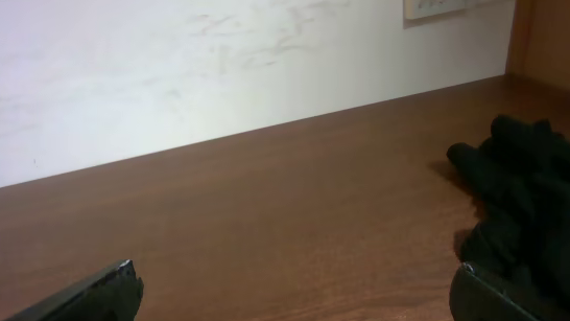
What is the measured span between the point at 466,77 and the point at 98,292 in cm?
73.4

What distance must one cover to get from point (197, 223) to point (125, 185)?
18.7 centimetres

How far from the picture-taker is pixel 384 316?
0.269 meters

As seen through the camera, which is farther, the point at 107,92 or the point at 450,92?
the point at 450,92

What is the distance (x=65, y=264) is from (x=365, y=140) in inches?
16.84

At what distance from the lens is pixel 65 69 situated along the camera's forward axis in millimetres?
535

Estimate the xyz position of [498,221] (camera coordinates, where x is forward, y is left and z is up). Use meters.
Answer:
(0.309, -0.199, -0.056)

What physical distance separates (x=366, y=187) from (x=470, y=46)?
1.359 feet

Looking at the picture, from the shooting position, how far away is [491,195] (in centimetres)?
34.5

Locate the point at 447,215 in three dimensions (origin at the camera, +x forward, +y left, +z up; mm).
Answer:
(352, -171, -58)

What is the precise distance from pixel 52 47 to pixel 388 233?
21.64 inches

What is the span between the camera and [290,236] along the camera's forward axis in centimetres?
36.8

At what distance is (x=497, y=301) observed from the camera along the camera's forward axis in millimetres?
74

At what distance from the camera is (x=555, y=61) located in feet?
1.903

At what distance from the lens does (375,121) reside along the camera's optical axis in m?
0.580

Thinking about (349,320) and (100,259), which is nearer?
(349,320)

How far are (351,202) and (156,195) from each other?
0.279 meters

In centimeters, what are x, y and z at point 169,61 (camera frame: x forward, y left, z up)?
(55.4, 18.8, 16.2)

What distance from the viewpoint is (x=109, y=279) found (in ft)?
0.270

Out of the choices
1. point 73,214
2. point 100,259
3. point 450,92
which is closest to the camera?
point 100,259

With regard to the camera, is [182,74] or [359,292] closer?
[359,292]

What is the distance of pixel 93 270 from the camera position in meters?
0.377

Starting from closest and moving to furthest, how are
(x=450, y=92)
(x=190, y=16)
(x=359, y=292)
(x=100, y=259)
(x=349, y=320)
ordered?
1. (x=349, y=320)
2. (x=359, y=292)
3. (x=100, y=259)
4. (x=190, y=16)
5. (x=450, y=92)
